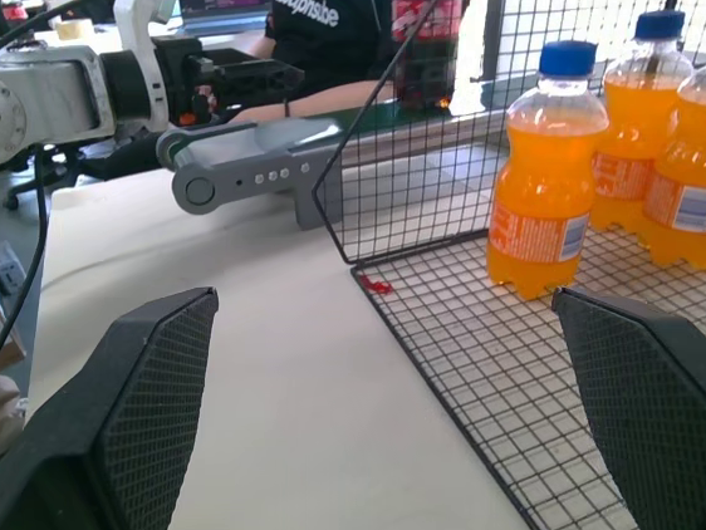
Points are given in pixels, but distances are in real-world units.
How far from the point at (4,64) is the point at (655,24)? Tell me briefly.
43.0 cm or so.
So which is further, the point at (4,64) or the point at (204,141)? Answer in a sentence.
The point at (204,141) is further.
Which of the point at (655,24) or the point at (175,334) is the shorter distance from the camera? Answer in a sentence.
The point at (175,334) is closest.
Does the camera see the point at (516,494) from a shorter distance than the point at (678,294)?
yes
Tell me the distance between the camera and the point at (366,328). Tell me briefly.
Estimated at 33.2 cm.
